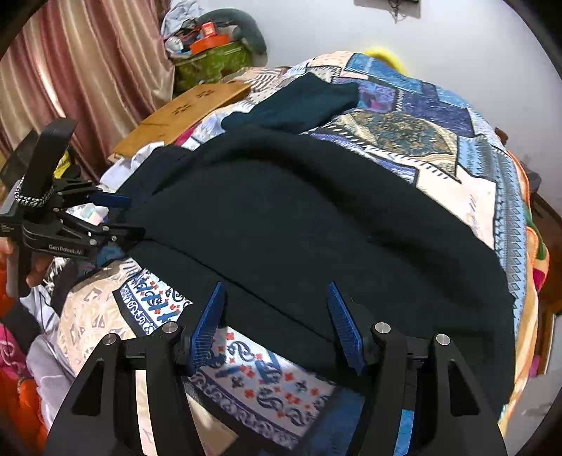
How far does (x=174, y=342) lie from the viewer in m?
0.07

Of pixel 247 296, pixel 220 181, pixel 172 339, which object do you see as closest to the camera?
pixel 172 339

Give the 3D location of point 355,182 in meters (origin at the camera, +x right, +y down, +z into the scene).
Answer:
(0.065, -0.042, 0.164)

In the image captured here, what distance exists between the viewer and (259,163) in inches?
8.66

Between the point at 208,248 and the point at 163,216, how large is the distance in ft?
0.26

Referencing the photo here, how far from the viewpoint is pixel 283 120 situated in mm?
363

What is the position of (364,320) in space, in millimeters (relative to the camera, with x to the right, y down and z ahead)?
(35, 34, 74)

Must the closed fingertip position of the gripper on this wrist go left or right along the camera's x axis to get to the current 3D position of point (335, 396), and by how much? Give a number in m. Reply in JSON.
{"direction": "right", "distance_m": 0.031}

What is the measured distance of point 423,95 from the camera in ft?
1.33

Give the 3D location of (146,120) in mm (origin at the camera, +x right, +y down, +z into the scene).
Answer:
(-510, -447, 658)

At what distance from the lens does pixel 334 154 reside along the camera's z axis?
0.18 metres

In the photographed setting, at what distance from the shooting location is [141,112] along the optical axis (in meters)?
1.19

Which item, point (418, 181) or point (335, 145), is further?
point (418, 181)

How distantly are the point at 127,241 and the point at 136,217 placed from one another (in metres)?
0.04

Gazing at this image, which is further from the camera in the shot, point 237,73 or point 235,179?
point 237,73

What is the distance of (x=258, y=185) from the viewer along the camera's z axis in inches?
7.85

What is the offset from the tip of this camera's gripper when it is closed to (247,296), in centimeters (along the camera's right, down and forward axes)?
(-1.8, 0.3, 0.0)

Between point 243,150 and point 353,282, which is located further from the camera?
point 243,150

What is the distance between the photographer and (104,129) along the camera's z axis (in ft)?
3.34

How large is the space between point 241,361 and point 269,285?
0.05 meters

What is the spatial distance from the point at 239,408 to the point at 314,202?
0.16m

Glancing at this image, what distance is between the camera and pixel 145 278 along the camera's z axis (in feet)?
0.46

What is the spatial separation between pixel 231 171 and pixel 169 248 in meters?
0.11

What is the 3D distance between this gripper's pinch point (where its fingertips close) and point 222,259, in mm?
48

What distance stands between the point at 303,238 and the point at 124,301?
0.14 m

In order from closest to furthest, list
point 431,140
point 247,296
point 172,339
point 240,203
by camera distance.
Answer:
point 172,339
point 247,296
point 240,203
point 431,140

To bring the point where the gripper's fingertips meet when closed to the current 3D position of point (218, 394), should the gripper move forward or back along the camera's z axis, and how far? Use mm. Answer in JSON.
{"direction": "back", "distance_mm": 44}
